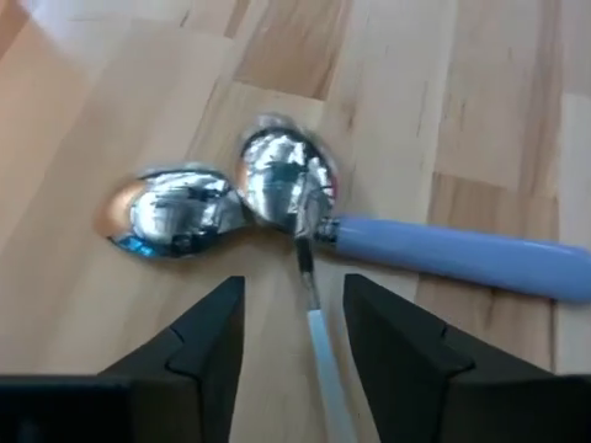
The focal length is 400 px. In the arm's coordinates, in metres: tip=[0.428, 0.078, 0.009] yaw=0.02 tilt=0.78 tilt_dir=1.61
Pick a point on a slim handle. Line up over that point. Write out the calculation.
Slim handle: pixel (313, 323)
Where the gripper would land: (297, 309)
Error right in the picture ≈ 0.005 m
Error up in the picture ≈ -0.004 m
Picture right, in the arm's axes = (cos(yaw), sin(yaw)) = (cos(0.02), sin(0.02)) = (1.000, 0.020)
Picture up, in the arm's axes = (-sin(yaw), cos(yaw)) = (-0.020, 1.000)
Move = error right · picture right + error up · picture up = 0.005 · (1.000, 0.020) + (-0.004) · (-0.020, 1.000) = (0.005, -0.004) m
New position = tip + move = (0.428, 0.078) + (0.005, -0.004) = (0.433, 0.074) m
Length of the move = √(0.005² + (-0.004)²) = 0.006 m
Already lined up (within 0.02 m)? 0.006 < 0.02, so yes
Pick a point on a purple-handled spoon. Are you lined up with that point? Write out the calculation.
Purple-handled spoon: pixel (458, 246)
Where the gripper would land: (297, 309)
Error right in the picture ≈ 0.050 m
Error up in the picture ≈ 0.017 m
Picture right, in the arm's axes = (cos(yaw), sin(yaw)) = (cos(0.02), sin(0.02)) = (1.000, 0.020)
Picture up, in the arm's axes = (-sin(yaw), cos(yaw)) = (-0.020, 1.000)
Move = error right · picture right + error up · picture up = 0.050 · (1.000, 0.020) + 0.017 · (-0.020, 1.000) = (0.050, 0.018) m
New position = tip + move = (0.428, 0.078) + (0.050, 0.018) = (0.478, 0.096) m
Length of the move = √(0.050² + 0.018²) = 0.053 m
Lined up (within 0.02 m)? 0.053 ≥ 0.02, so no
